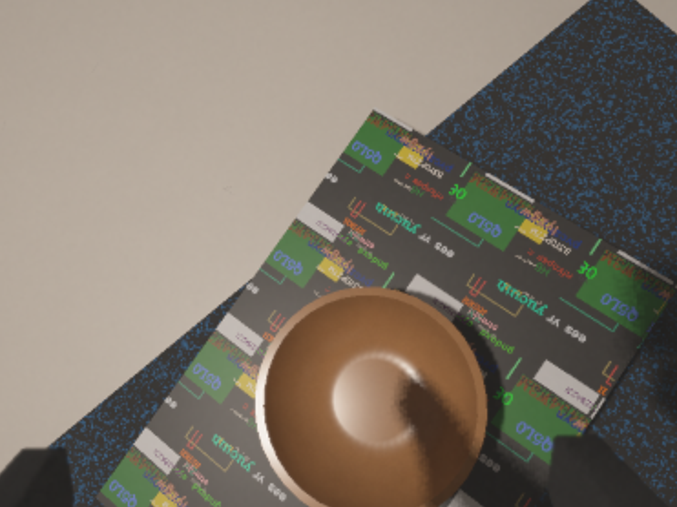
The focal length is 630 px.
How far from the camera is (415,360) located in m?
0.24

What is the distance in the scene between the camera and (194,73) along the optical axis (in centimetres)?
31.6

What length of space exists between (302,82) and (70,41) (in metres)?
0.13

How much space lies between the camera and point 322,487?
0.23m

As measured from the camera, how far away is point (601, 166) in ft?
0.90

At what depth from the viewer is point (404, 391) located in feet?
0.79

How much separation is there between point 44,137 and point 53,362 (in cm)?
11.6

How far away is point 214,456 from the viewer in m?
0.25

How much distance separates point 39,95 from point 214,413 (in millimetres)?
198

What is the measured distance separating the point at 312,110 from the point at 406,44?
0.05 metres

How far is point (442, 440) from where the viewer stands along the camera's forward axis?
0.759 feet

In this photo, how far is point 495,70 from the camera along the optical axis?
292 mm

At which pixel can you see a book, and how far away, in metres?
(440, 250), 0.254 metres

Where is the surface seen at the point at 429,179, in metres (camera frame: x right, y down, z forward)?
(0.037, -0.030, 0.260)

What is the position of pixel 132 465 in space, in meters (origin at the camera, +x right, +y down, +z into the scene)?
(-0.084, 0.086, 0.256)

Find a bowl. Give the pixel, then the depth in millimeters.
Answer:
(371,407), 243 millimeters
